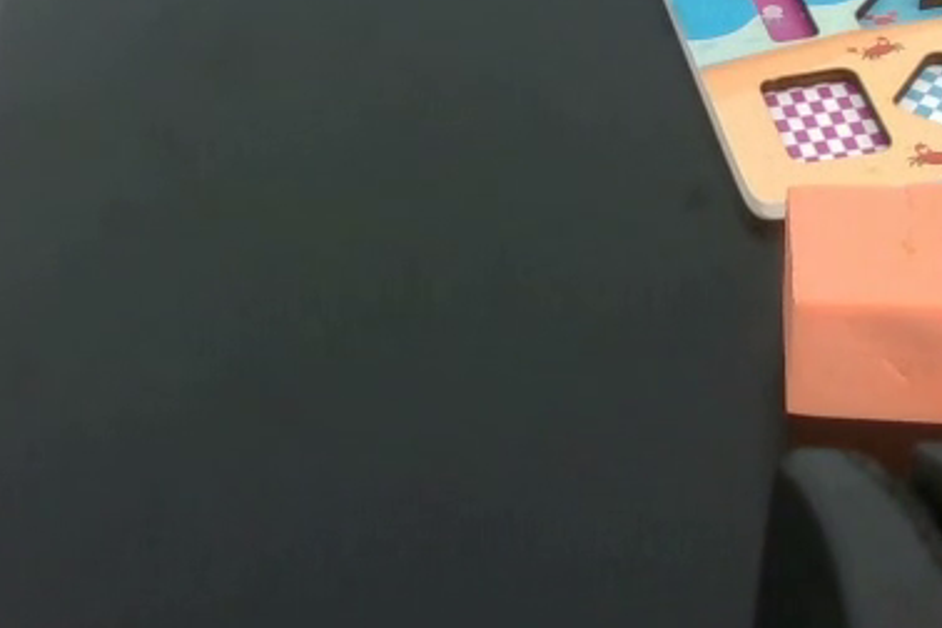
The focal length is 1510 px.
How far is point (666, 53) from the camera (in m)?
0.48
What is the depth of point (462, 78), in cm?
49.2
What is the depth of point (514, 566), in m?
0.35
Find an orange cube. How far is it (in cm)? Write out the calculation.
Position in the image: (883, 307)
Edges: (882, 188), (882, 419)
Size in the image = 419 - 188 = 231 px
Real size: about 5.4 cm
Depth = focal length * real size / size in the image = 1510 * 5.4 / 231 = 35.3 cm
